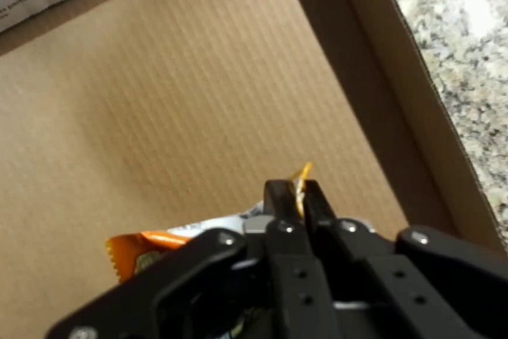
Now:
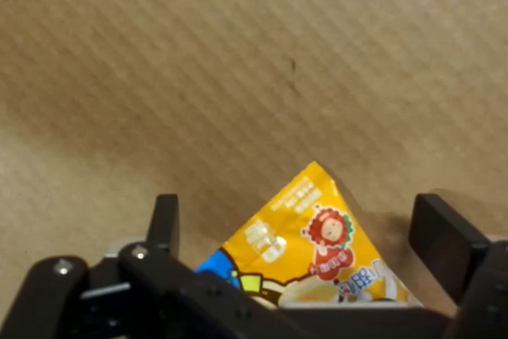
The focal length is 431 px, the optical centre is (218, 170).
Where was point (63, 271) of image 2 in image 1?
on the gripper
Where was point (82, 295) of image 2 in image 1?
on the gripper
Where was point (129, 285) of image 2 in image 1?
on the gripper
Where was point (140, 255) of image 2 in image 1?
on the gripper
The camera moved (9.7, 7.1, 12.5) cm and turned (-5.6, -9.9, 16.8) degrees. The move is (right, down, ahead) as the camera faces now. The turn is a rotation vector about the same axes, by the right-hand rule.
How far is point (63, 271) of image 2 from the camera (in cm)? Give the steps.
Same point in image 1: it moves with the camera, so can't triangulate
Estimated depth ≈ 10.5 cm
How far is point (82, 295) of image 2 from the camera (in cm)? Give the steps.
Same point in image 1: it moves with the camera, so can't triangulate
Estimated depth ≈ 10.3 cm
